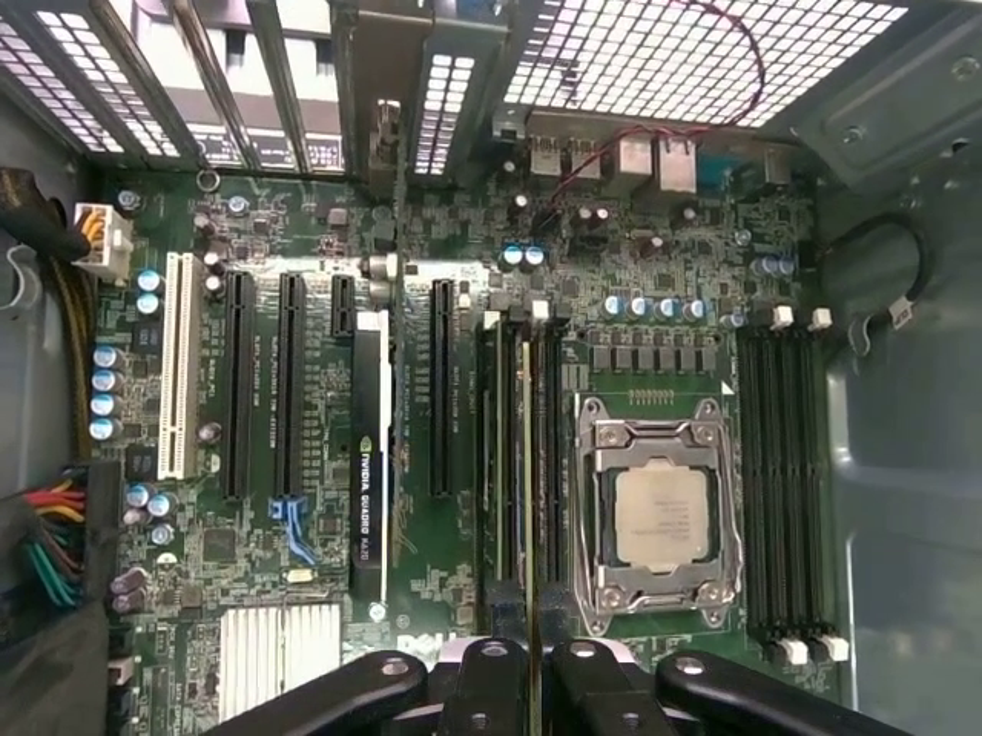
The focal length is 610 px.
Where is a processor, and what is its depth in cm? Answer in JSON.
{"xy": [663, 517], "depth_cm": 26.3}
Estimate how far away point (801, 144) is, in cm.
26.5
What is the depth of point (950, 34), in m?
0.180
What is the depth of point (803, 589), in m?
0.277
